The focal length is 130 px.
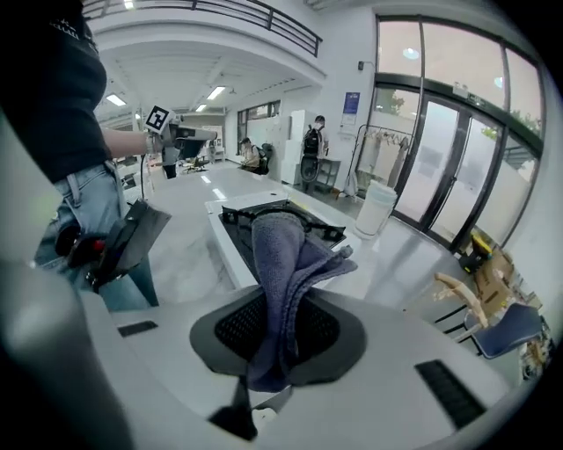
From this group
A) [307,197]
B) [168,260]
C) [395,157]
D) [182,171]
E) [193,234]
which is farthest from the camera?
[182,171]

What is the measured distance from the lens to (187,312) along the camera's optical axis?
17.7 cm

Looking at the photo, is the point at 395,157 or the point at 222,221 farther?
the point at 395,157

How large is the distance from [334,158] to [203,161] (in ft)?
14.532

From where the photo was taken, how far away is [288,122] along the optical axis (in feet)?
8.724

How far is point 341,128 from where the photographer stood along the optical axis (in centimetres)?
220.8

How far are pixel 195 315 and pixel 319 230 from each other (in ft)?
0.943

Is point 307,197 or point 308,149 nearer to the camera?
point 307,197

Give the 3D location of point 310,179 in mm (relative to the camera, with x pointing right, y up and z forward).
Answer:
(563, 795, 2455)

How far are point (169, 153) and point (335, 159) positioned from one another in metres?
2.678

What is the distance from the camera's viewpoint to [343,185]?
260.8 centimetres

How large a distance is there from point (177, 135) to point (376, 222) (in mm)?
615

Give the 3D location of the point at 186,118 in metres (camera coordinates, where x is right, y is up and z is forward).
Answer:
(-3.920, 4.294, 4.030)

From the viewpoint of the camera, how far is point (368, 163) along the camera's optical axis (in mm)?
2281

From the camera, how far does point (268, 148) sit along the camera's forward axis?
3287 mm

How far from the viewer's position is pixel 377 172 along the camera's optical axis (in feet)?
7.088

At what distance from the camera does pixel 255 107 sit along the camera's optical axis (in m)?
4.091

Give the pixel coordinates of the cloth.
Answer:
[280,264]
